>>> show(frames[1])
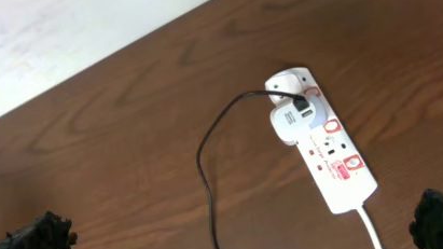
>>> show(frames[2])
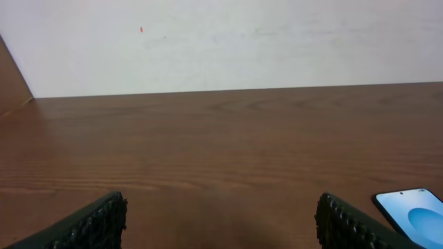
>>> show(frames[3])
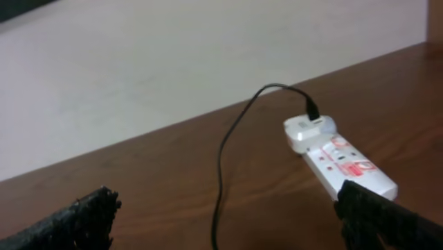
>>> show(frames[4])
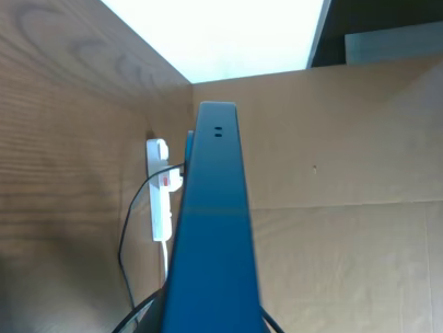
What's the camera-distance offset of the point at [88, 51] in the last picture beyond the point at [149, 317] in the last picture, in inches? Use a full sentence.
From the viewpoint, the point at [88, 51] in the last picture is farther than the point at [149, 317] in the last picture by approximately 17.1 inches.
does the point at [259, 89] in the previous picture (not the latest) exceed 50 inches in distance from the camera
Nope.
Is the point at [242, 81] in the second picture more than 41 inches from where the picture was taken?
Nope.
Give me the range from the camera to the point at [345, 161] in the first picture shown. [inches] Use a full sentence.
The depth at the point at [345, 161] in the first picture shown is 17.3 inches.
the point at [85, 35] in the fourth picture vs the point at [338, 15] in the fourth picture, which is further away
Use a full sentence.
Looking at the point at [85, 35] in the fourth picture and the point at [338, 15] in the fourth picture, the one further back is the point at [338, 15] in the fourth picture.
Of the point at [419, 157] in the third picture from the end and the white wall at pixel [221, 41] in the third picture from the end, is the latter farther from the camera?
Yep.
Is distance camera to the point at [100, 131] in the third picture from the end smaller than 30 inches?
Yep.
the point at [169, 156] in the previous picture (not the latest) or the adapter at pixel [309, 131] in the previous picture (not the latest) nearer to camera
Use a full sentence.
The point at [169, 156] in the previous picture (not the latest) and the adapter at pixel [309, 131] in the previous picture (not the latest) differ in depth, and the closer of them is the adapter at pixel [309, 131] in the previous picture (not the latest).
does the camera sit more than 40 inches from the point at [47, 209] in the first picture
Nope.
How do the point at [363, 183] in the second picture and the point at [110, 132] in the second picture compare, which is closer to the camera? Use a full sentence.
Weighing the point at [363, 183] in the second picture against the point at [110, 132] in the second picture for camera distance, the nearer is the point at [363, 183] in the second picture.
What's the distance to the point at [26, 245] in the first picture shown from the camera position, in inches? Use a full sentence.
Along the camera's viewing axis, the point at [26, 245] in the first picture shown is 3.2 inches out.
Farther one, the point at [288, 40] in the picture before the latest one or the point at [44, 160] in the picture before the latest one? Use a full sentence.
When the point at [288, 40] in the picture before the latest one and the point at [44, 160] in the picture before the latest one are compared by camera distance, the farther is the point at [44, 160] in the picture before the latest one.
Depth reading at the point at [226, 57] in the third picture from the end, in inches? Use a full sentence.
The depth of the point at [226, 57] in the third picture from the end is 22.4 inches.
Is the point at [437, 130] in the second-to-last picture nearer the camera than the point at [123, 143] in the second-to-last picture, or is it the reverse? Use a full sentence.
Between the point at [437, 130] in the second-to-last picture and the point at [123, 143] in the second-to-last picture, the one closer to the camera is the point at [437, 130] in the second-to-last picture.
